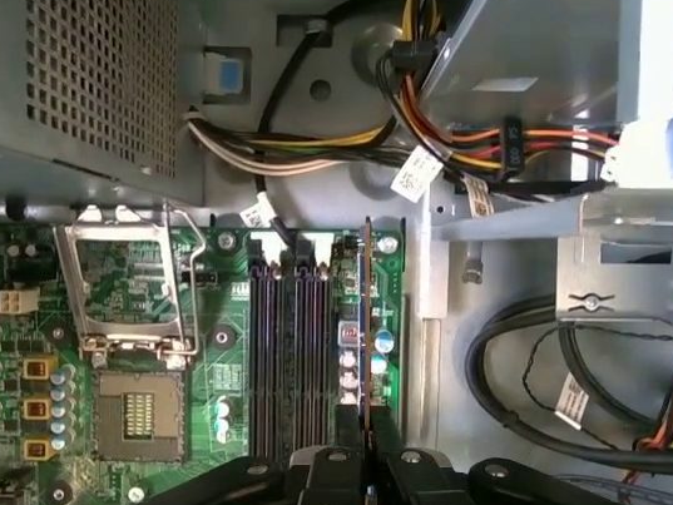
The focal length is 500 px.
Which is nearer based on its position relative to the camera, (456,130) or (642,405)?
(456,130)

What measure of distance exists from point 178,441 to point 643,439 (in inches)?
8.04

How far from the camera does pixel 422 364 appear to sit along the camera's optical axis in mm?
235

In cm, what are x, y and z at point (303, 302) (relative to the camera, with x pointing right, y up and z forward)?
(-1.4, -2.2, 21.6)

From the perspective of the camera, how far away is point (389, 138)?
0.746 feet

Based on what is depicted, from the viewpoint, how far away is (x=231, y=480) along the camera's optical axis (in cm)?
10.1

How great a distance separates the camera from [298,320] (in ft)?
0.707

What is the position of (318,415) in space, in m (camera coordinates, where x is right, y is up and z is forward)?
(-0.008, -0.072, 0.216)

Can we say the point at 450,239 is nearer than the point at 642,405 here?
Yes

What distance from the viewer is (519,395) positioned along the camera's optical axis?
0.238 m

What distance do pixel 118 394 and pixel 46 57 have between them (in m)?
0.160

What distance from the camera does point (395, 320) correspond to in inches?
8.73

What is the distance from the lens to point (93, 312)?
0.220 metres

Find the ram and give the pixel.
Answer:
(365, 326)

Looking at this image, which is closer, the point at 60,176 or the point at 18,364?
the point at 60,176

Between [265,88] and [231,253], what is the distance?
0.078 m

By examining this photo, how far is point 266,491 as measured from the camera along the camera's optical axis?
0.101 m

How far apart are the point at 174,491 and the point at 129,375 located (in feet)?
0.448
